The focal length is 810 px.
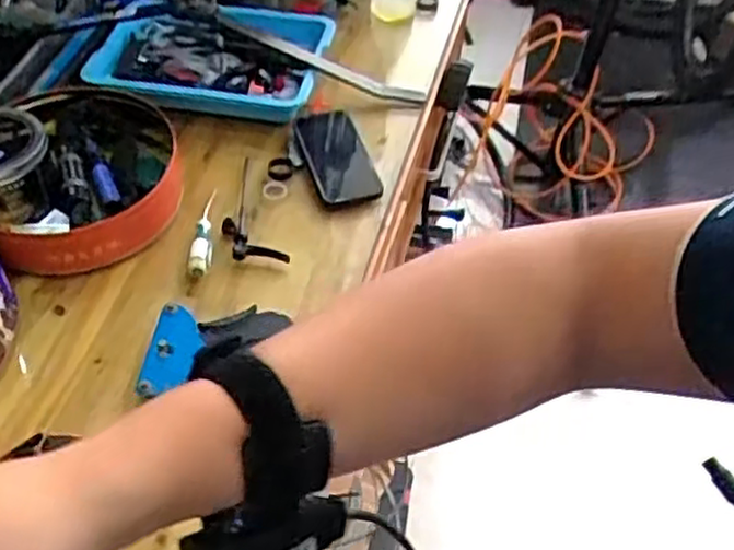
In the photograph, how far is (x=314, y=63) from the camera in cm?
113.7

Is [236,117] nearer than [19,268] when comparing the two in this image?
No

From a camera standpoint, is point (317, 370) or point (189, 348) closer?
point (317, 370)

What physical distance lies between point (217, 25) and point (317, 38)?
16.3 cm

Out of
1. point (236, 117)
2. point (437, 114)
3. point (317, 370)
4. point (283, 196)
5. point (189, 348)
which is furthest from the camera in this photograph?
point (437, 114)

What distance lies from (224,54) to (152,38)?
0.11m

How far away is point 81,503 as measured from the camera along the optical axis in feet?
0.82

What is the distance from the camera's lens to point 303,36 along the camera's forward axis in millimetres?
1241

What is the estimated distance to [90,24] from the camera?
112.9cm

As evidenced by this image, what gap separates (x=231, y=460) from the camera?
288 mm

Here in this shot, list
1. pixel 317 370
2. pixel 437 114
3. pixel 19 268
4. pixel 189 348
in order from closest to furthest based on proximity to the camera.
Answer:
pixel 317 370 → pixel 189 348 → pixel 19 268 → pixel 437 114

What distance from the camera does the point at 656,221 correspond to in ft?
1.18

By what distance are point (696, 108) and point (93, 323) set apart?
2282 millimetres

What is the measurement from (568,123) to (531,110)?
0.12 m

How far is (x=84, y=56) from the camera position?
3.713 ft

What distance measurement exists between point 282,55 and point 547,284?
88.7 centimetres

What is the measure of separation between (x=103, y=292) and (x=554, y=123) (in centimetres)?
176.6

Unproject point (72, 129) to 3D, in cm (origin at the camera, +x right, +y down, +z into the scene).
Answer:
(-38.1, -18.8, 103.2)

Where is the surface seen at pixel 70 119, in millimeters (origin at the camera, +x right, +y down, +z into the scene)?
(-384, -201, 1034)

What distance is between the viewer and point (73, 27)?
113.4 centimetres

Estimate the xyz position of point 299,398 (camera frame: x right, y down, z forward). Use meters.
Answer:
(-0.026, 0.047, 0.302)

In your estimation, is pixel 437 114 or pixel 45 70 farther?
pixel 437 114

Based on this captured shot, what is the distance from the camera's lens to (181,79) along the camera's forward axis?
111.9cm
